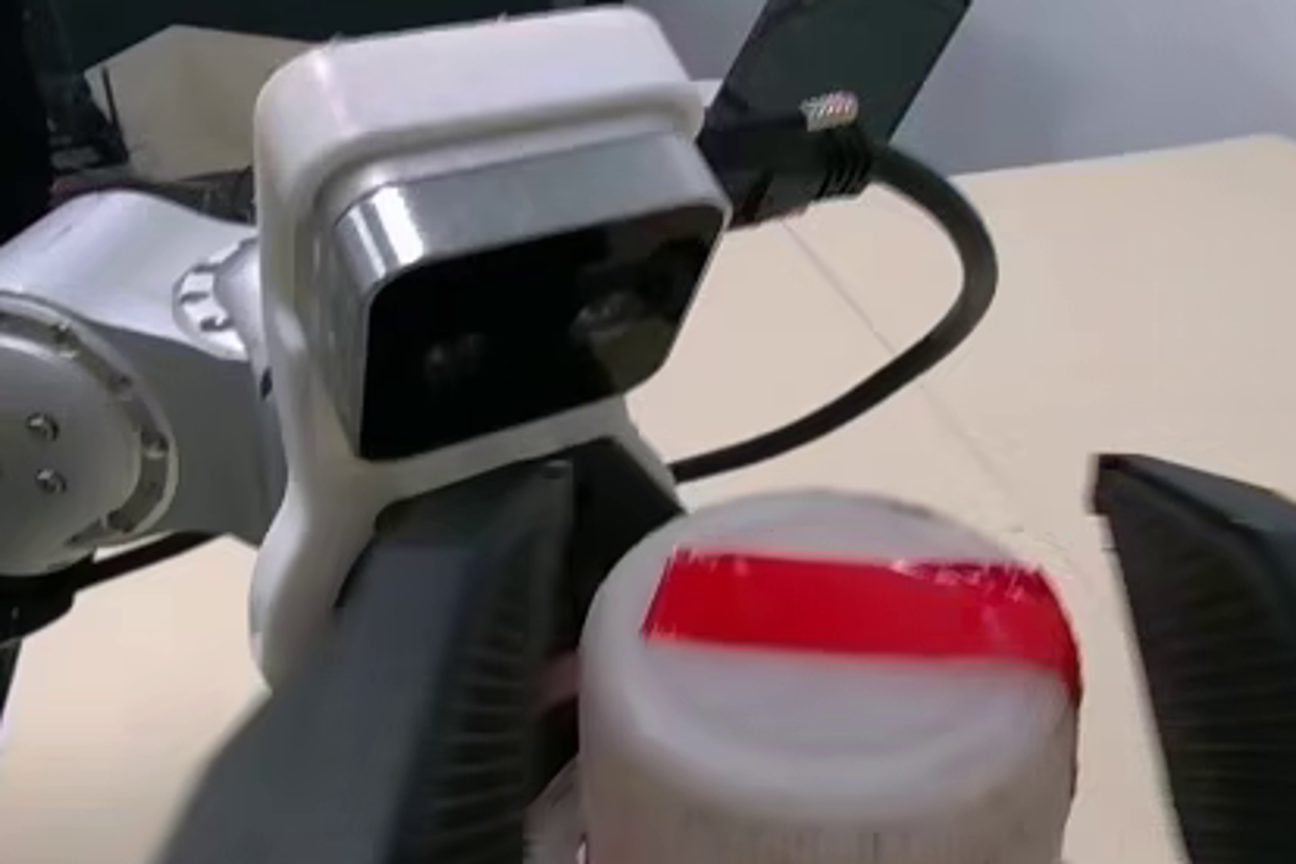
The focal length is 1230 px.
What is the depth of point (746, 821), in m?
0.079
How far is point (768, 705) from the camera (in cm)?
8.3
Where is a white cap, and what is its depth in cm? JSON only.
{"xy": [824, 834], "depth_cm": 7.8}
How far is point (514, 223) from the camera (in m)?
0.111
